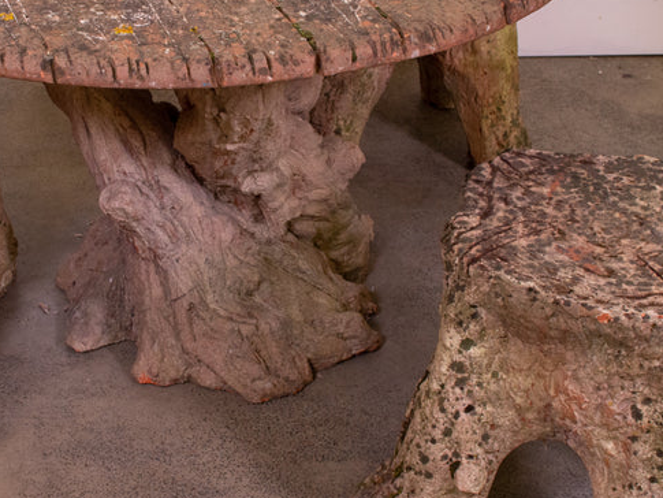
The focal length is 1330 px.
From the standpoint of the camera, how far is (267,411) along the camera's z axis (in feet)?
7.58

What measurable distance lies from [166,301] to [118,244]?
0.70 ft

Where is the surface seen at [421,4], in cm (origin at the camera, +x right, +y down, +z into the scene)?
(12, -34, 184)

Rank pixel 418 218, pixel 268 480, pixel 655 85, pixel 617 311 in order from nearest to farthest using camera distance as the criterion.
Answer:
pixel 617 311
pixel 268 480
pixel 418 218
pixel 655 85

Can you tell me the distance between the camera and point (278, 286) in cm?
243

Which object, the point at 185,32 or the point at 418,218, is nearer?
the point at 185,32

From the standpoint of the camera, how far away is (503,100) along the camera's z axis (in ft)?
9.36

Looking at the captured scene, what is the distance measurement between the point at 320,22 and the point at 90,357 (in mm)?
938

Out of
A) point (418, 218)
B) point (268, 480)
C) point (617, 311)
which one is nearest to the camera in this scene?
point (617, 311)

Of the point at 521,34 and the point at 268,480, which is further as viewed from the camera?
the point at 521,34

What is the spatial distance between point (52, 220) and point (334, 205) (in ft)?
2.25

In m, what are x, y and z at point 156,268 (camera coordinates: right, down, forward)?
(-0.31, 0.04, 2.36)

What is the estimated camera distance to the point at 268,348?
2368 millimetres

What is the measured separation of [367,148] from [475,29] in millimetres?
1317

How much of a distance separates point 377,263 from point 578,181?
85 centimetres

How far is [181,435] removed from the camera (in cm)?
225

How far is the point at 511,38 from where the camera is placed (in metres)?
2.82

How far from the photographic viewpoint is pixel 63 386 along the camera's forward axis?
2.36 m

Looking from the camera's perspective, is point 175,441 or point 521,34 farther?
point 521,34

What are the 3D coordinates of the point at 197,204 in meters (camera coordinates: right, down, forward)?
(-0.24, -0.08, 2.35)

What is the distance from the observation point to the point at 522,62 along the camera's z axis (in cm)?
356

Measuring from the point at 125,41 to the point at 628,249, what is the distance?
2.36 ft

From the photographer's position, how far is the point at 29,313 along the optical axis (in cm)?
255
